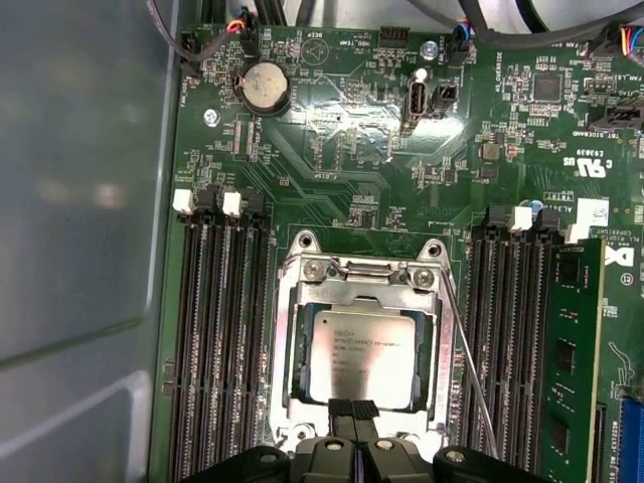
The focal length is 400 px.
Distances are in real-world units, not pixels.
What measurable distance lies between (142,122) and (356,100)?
90 millimetres

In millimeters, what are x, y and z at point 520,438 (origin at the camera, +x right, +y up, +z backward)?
(84, -80, -166)

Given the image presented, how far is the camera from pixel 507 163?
17.2cm

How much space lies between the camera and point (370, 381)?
164mm

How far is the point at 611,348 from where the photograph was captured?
168 mm

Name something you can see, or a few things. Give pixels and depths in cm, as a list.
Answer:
- green motherboard (332, 132): 17.6 cm
- cpu cover (435, 347): 16.9 cm

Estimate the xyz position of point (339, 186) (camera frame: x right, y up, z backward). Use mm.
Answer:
(8, 26, -175)

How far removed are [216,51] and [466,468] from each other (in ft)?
0.607

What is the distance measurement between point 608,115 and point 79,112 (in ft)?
0.647

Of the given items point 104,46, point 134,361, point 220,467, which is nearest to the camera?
point 220,467

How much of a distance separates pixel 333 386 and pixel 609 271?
0.127 metres

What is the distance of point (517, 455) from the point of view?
16.5cm

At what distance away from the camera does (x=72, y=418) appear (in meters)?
0.129

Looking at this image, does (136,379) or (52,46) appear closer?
(52,46)

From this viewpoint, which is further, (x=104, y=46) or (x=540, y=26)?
(x=540, y=26)

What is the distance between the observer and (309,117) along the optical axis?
17.7cm

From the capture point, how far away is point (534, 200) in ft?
0.559

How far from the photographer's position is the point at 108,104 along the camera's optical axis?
134mm
